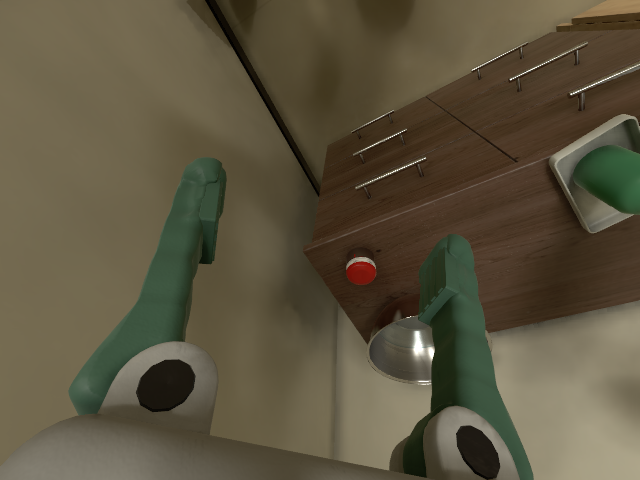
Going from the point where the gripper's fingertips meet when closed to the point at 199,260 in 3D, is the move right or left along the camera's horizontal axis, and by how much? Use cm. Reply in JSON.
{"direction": "left", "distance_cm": 4.9}

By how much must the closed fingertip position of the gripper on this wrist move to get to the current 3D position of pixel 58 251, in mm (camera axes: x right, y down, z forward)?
(-317, 22, 197)

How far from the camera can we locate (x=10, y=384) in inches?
10.29

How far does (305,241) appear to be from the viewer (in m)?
1.038

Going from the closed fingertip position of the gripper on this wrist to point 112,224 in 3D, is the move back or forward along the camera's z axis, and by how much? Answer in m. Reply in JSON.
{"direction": "forward", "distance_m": 0.267}

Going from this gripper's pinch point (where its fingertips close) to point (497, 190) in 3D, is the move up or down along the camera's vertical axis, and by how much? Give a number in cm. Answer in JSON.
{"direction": "up", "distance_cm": 8.1}

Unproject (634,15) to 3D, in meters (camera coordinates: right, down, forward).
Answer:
(0.829, -0.592, 0.736)

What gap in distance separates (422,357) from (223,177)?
0.743 meters

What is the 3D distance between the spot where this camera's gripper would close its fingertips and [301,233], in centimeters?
89.8

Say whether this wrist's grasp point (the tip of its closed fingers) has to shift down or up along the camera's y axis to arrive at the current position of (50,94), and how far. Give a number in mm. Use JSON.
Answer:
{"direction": "up", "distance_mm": 194}

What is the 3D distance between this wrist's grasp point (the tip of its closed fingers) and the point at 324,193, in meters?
0.724

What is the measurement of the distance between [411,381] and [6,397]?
692mm

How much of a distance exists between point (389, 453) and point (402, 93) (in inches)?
49.13

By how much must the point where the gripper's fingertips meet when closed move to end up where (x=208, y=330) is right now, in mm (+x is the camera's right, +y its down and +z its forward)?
(-202, 168, 355)

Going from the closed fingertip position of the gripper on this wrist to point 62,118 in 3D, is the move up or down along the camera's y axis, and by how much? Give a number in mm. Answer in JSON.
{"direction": "up", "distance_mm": 162}

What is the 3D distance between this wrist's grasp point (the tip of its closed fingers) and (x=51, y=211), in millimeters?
391

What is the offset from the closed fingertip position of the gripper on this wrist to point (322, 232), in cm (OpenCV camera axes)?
(0.0, -0.9, 53.3)

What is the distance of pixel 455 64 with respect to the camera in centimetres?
110.4

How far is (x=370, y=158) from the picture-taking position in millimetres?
883

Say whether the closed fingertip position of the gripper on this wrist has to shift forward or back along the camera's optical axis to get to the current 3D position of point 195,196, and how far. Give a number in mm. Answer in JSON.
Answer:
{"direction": "back", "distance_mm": 35}
